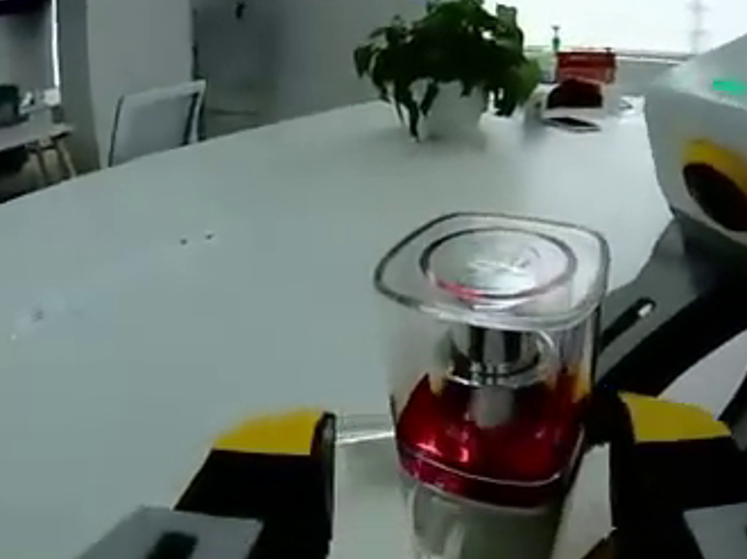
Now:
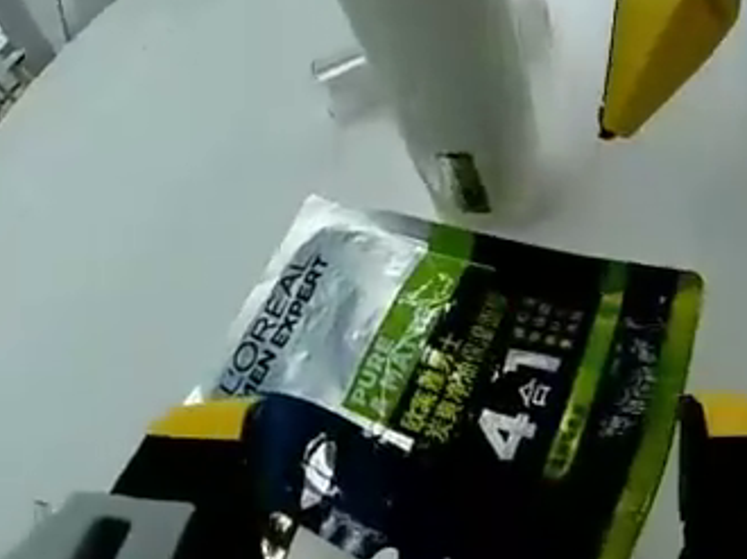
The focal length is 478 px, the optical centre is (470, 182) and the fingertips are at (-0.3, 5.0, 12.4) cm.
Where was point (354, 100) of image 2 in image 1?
[374, 467]
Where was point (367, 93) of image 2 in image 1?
[388, 467]
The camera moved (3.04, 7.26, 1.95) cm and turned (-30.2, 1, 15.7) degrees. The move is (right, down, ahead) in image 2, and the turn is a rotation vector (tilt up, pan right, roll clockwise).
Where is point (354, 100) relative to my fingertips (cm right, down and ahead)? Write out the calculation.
Same point in image 1: (374, 467)
Lens distortion: too large to triangulate
Estimated depth: about 23.7 cm
Right of the camera: about -6.0 cm
Down from the camera: about -4.2 cm
From the fingertips = (right, down, depth) - fingertips = (-6.0, -4.2, 23.7) - (-0.3, 5.0, 12.4) = (-5.7, -9.2, 11.3) cm
Would closing now pinch that exact spot? no
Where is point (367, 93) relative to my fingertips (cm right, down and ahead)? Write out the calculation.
Same point in image 1: (388, 467)
Lens distortion: too large to triangulate
Estimated depth: about 23.6 cm
Right of the camera: about -5.2 cm
Down from the camera: about -4.5 cm
From the fingertips = (right, down, depth) - fingertips = (-5.2, -4.5, 23.6) - (-0.3, 5.0, 12.4) = (-4.9, -9.5, 11.2) cm
Would closing now pinch that exact spot? no
